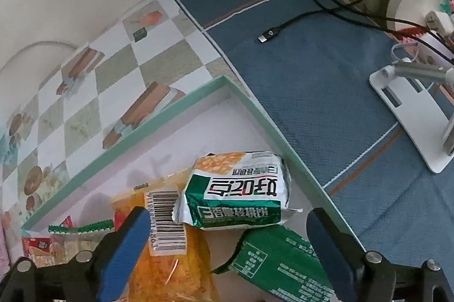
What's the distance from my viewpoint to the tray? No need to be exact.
About 206 millimetres.

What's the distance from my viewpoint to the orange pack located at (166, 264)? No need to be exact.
About 118 millimetres.

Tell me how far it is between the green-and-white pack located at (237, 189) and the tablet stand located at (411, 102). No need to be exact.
About 184 millimetres.

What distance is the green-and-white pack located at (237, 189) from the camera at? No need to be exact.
About 133 millimetres.

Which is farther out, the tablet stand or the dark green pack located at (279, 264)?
The tablet stand.

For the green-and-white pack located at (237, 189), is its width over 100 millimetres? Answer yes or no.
No.

